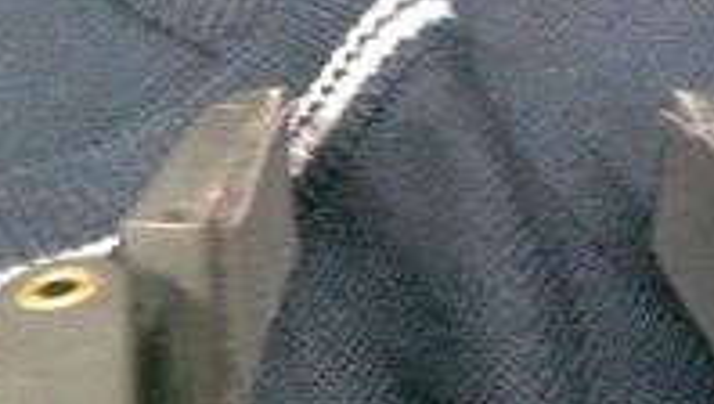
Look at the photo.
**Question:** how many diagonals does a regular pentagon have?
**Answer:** five diagonals

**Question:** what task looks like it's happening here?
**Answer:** a gripper seems to be handling a piece of clothing or knit fabric.

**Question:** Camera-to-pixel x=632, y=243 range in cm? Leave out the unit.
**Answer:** 9.4

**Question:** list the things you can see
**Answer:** navy knit fabric, white striped trim, grey gripper jaws, brass-coloured ring

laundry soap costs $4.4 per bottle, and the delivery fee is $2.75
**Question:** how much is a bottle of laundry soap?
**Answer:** a bottle of laundry soap costs $4.4.

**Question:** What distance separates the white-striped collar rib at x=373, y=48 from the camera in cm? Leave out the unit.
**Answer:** 10.1

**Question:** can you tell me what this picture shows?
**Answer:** it's a blurry close-up of dark navy knit fabric with a white-striped ribbed edge, with grey gripper jaws in front of it.

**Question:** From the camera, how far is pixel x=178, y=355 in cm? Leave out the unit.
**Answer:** 7.5

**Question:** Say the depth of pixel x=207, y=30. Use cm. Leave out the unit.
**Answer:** 10.8

